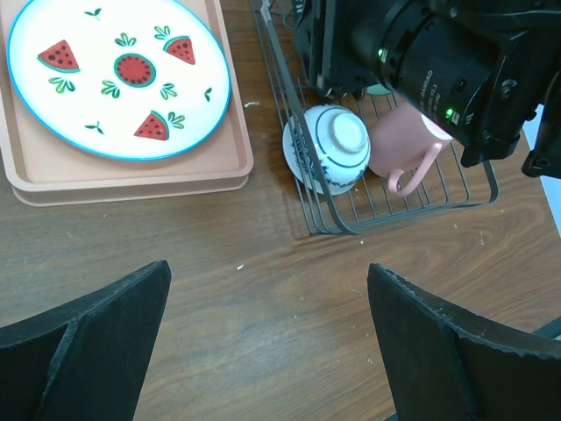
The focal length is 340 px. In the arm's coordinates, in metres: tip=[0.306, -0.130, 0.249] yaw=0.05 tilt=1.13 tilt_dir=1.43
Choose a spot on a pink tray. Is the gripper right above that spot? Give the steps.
Pink tray: pixel (49, 173)
Where the gripper would land: (189, 288)
Error right in the picture: about -0.138 m
Error up in the picture: about 0.102 m
Picture right, in the arm's axes = (cos(yaw), sin(yaw)) = (cos(0.05), sin(0.05)) = (0.999, 0.050)
Picture up, in the arm's axes = (-sin(yaw), cos(yaw)) = (-0.050, 0.999)
Move = error right * picture right + error up * picture up = -0.138 * (0.999, 0.050) + 0.102 * (-0.050, 0.999) = (-0.143, 0.095) m
Target = tip + move = (0.306, -0.130) + (-0.143, 0.095) = (0.163, -0.035) m
Length of the move = sqrt((-0.143)^2 + 0.095^2) = 0.172 m
Lined up (within 0.02 m)? 0.172 >= 0.02, so no
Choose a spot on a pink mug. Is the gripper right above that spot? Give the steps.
Pink mug: pixel (408, 142)
Where the gripper would land: (189, 288)
Error right in the picture: about 0.226 m
Error up in the picture: about 0.170 m
Picture right, in the arm's axes = (cos(yaw), sin(yaw)) = (cos(0.05), sin(0.05)) = (0.999, 0.050)
Picture up, in the arm's axes = (-sin(yaw), cos(yaw)) = (-0.050, 0.999)
Move = error right * picture right + error up * picture up = 0.226 * (0.999, 0.050) + 0.170 * (-0.050, 0.999) = (0.217, 0.181) m
Target = tip + move = (0.306, -0.130) + (0.217, 0.181) = (0.523, 0.051) m
Length of the move = sqrt(0.217^2 + 0.181^2) = 0.283 m
Lined up (within 0.02 m)? 0.283 >= 0.02, so no
